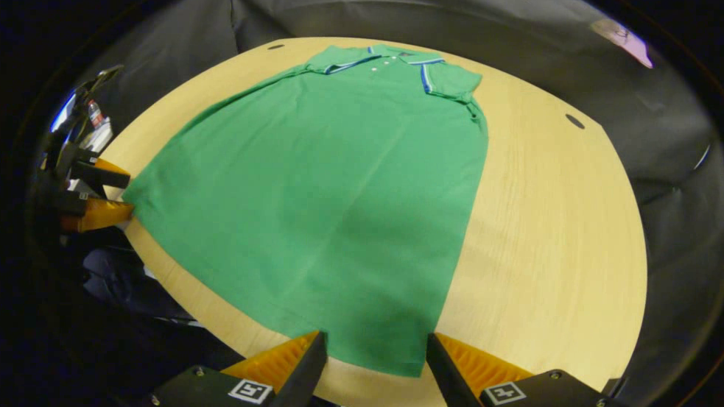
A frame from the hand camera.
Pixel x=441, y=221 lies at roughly 17.9 cm from the camera.
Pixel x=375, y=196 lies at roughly 19.2 cm from the camera.
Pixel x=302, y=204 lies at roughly 18.6 cm from the camera.
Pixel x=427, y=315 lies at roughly 13.7 cm from the camera.
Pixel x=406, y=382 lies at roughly 10.9 cm from the camera.
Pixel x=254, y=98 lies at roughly 29.6 cm from the camera.
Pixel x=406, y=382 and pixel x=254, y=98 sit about 41.2 cm from each other.
